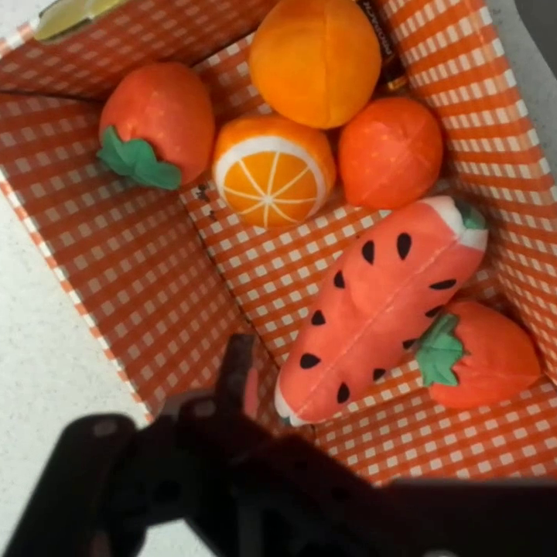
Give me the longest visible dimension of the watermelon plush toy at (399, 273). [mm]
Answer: ~132mm.
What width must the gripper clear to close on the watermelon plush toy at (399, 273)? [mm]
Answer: ~52mm.
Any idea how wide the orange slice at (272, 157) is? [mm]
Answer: ~54mm.
